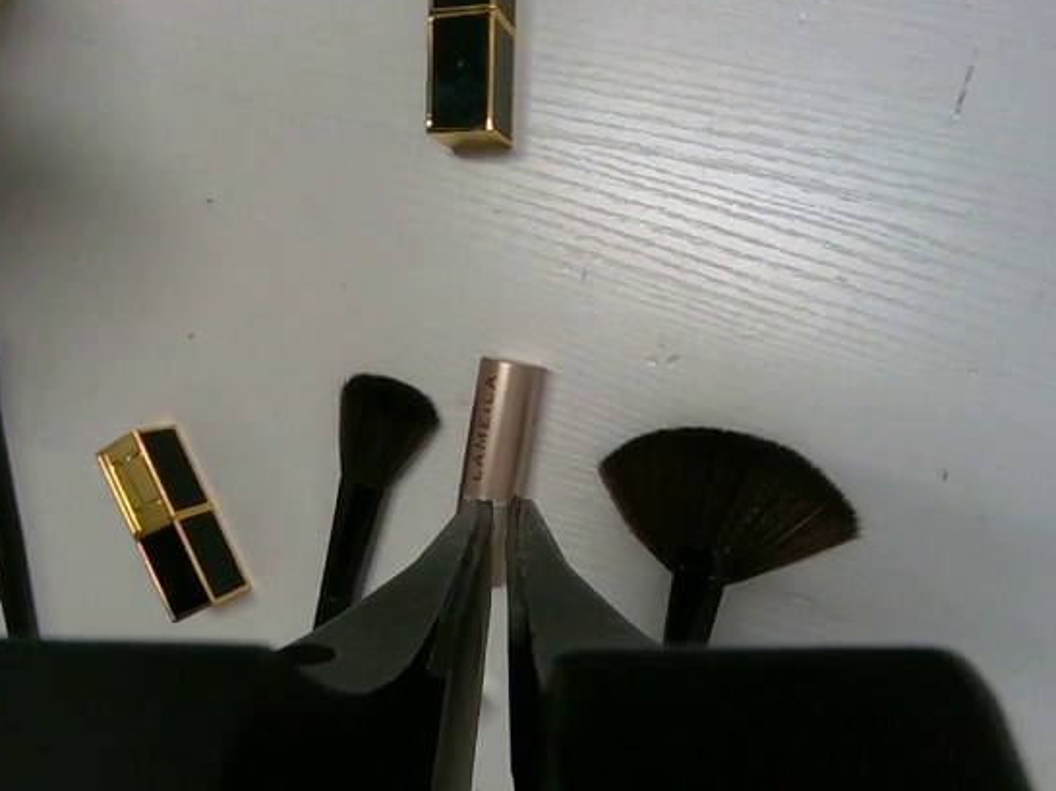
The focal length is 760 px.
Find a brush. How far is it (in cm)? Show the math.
Position in the image: (728, 507)
Endpoints: (659, 432), (759, 575)
Size in the image = sqrt((759 - 659)^2 + (575 - 432)^2) = 174 px
True size: about 5.6 cm
Depth = focal length * true size / size in the image = 760 * 5.6 / 174 = 24.5 cm
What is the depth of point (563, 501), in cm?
26.6
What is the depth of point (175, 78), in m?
0.291
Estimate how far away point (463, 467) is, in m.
0.263
